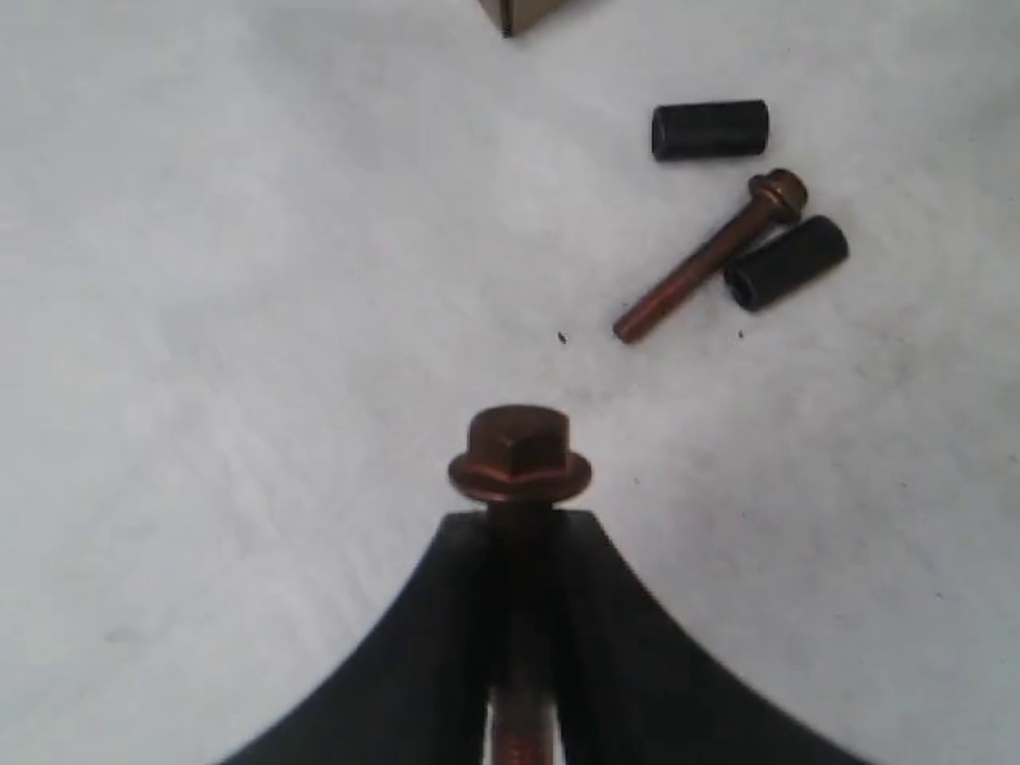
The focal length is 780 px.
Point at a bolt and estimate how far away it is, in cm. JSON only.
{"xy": [776, 203], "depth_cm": 27.0}
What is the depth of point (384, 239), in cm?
27.7
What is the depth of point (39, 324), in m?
0.269
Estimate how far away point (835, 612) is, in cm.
25.6
